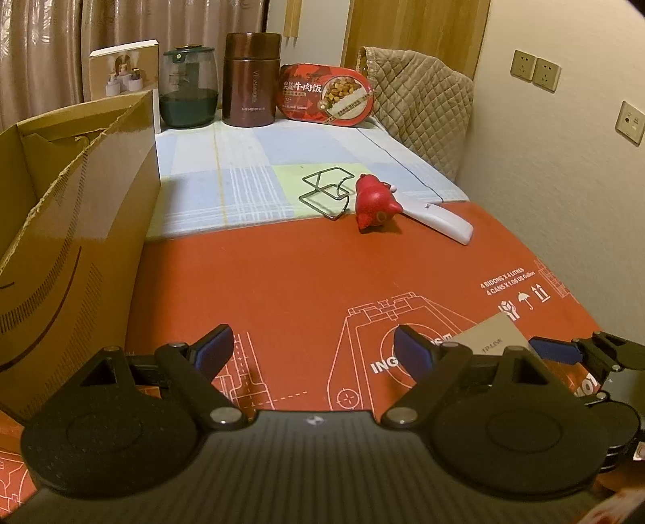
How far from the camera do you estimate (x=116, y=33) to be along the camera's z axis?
2.692 ft

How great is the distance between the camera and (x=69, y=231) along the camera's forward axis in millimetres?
114

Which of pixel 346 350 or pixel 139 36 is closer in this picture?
pixel 346 350

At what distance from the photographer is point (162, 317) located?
0.21 meters

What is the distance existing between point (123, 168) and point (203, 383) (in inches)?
8.09

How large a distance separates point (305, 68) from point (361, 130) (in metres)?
0.18

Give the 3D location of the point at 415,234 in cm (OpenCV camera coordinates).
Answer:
(11.7, -2.5, 33.5)

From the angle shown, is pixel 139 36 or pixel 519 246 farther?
pixel 139 36

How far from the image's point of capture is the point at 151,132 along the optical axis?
285 millimetres

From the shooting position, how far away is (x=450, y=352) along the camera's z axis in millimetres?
90

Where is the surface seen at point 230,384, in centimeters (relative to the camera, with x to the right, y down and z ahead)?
(-5.5, 8.4, 17.9)

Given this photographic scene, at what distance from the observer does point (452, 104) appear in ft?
2.43

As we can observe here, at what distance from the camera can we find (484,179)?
34.27 inches

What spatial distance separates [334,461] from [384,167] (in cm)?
46.9

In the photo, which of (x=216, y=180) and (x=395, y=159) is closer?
(x=216, y=180)

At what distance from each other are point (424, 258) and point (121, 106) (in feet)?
1.24

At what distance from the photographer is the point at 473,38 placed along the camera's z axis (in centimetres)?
67.3

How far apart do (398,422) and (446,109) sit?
2.993 feet

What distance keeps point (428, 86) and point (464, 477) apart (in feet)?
2.86

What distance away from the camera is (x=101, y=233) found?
0.16m

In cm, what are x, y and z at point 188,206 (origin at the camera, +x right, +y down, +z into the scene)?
(-14.5, -5.7, 32.3)

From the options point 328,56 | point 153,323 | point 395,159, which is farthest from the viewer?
point 328,56

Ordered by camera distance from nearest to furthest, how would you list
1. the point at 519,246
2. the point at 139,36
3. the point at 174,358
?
the point at 174,358 → the point at 519,246 → the point at 139,36
